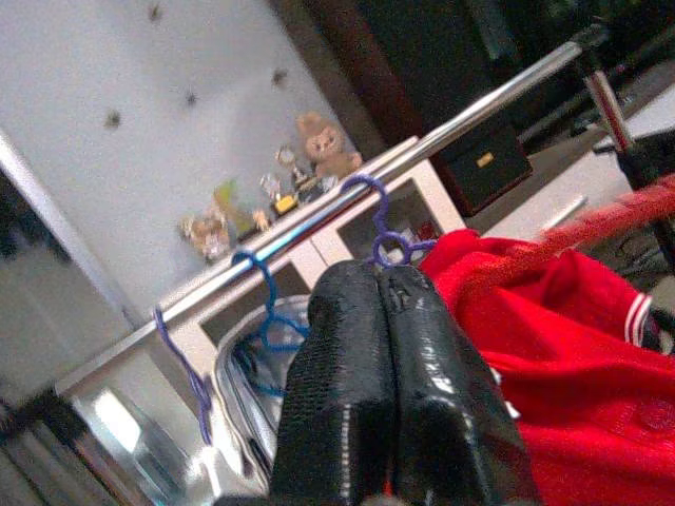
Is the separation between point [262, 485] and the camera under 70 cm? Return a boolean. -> True
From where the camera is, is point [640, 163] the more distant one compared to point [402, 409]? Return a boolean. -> True
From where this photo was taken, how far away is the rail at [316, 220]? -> Approximately 43.4 cm.
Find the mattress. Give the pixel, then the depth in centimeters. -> Not in the image.
